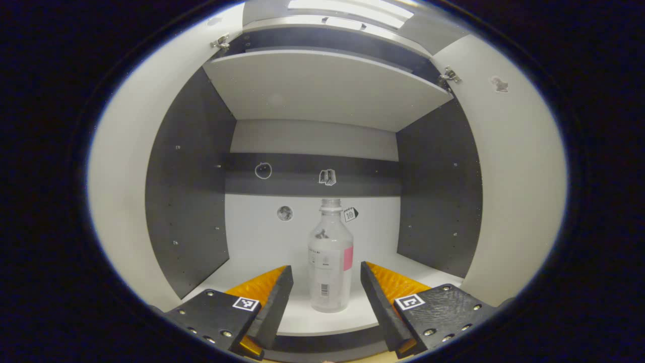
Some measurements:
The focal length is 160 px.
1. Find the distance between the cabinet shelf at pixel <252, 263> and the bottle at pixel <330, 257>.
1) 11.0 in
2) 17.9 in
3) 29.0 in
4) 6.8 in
1) 11.0 in
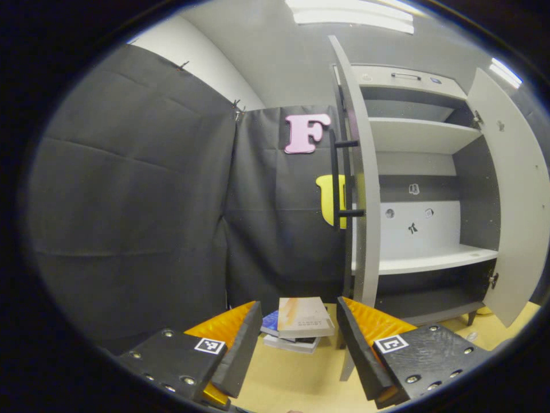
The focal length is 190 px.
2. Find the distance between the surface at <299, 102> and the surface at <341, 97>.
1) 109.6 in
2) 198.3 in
1) 109.6 in
